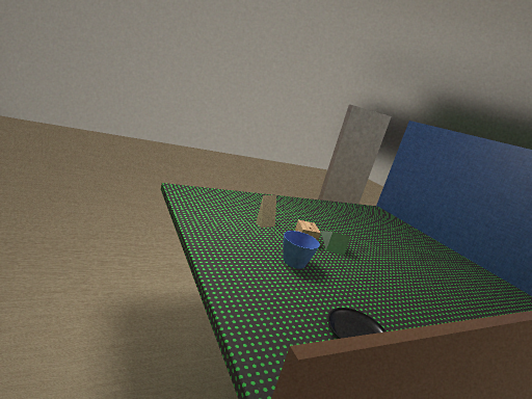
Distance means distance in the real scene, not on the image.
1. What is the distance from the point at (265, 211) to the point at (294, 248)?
10.3 in.
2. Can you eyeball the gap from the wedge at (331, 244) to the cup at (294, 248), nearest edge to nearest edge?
4.8 in.
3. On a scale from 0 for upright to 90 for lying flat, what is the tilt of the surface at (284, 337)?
90 deg.
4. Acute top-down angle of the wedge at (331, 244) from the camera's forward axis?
1 deg.
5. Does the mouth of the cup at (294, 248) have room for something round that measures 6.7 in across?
No.
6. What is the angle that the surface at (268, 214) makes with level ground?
72 deg.
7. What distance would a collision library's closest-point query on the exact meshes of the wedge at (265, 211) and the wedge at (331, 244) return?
6.7 in.
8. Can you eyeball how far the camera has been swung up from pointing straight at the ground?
72 deg.
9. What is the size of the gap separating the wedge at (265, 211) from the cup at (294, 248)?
6.7 in.
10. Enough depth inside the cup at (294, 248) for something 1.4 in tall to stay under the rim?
Yes.
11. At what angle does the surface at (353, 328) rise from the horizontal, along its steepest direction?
0 deg.
